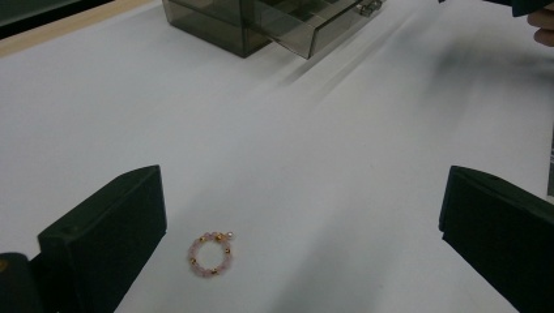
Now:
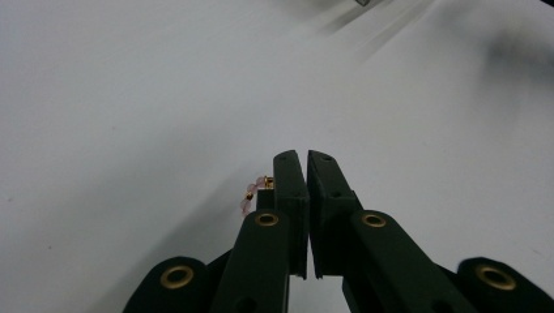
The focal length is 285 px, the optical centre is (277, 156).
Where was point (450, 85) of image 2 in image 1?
[400, 103]
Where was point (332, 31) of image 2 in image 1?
[291, 82]
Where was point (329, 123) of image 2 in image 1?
[286, 159]
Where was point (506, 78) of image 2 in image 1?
[459, 85]
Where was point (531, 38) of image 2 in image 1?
[487, 41]
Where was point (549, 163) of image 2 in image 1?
[500, 156]
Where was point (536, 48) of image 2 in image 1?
[493, 50]
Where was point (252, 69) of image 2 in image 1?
[224, 128]
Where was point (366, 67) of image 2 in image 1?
[320, 105]
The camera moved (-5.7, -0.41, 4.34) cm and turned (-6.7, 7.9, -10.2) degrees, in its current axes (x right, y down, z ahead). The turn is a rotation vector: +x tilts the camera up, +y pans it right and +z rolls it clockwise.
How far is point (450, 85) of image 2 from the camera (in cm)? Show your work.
Match in image 1: (400, 103)
Lens distortion: small
With the camera's turn undone = (400, 103) rotated by (6.7, -7.9, 10.2) degrees = (368, 90)
Parallax in x = 368 − 450 = -82 px
Pixels from centre = 368 − 277 = 91 px
Depth = (focal length × move right − pixels from centre × move ahead) / parallax = (285 × (-5.7) − 91 × 4.34) / (-82) = (-1624.5 − 394.94) / (-82) = -2019.44 / (-82) = 24.6 cm
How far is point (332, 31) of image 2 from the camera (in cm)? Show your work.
Match in image 1: (291, 82)
Lens distortion: small
With the camera's turn undone = (291, 82) rotated by (6.7, -7.9, 10.2) degrees = (268, 46)
Parallax in x = 268 − 332 = -64 px
Pixels from centre = 268 − 277 = -9 px
Depth = (focal length × move right − pixels from centre × move ahead) / parallax = (285 × (-5.7) − (-9) × 4.34) / (-64) = (-1624.5 − (-39.06)) / (-64) = -1585.44 / (-64) = 24.8 cm
